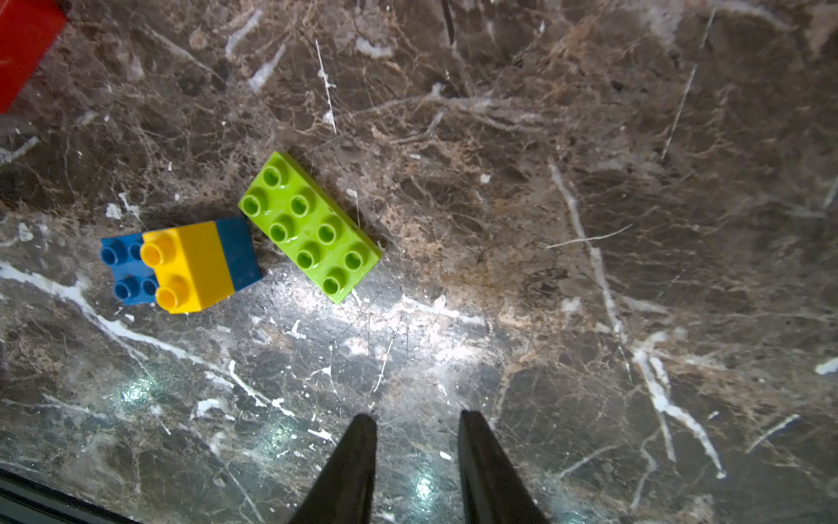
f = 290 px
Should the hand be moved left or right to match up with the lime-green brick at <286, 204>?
Left for the lime-green brick at <286, 204>.
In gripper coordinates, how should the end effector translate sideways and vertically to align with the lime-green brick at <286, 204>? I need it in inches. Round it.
Move the gripper 2 in left and 2 in up.
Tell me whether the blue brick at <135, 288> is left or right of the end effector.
left
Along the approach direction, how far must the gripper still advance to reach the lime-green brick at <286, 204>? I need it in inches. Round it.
Around 3 in forward.
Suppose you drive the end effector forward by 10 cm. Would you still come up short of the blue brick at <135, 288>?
No
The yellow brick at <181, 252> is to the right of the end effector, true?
No
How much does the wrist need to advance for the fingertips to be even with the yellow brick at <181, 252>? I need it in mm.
The yellow brick at <181, 252> is 39 mm ahead.
